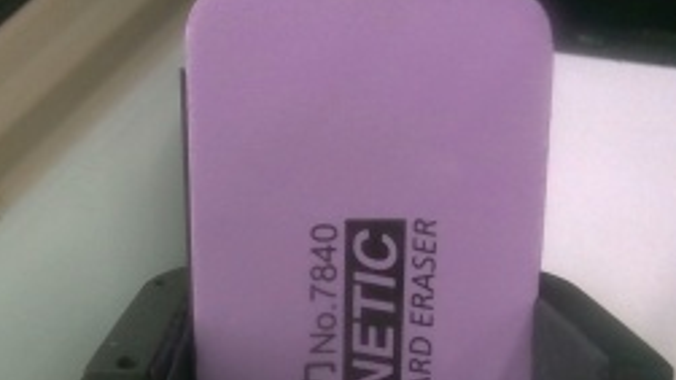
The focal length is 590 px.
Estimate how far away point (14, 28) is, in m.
1.296
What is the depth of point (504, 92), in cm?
8.0
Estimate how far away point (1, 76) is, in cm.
130.1
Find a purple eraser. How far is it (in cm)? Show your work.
Pixel: (370, 79)
Opposite edges: (195, 285), (537, 285)
Apparent size = 537 − 195 = 342 px
Physical size ≈ 4.9 cm
Depth = focal length × physical size ÷ apparent size = 590 × 4.9 ÷ 342 = 8.5 cm
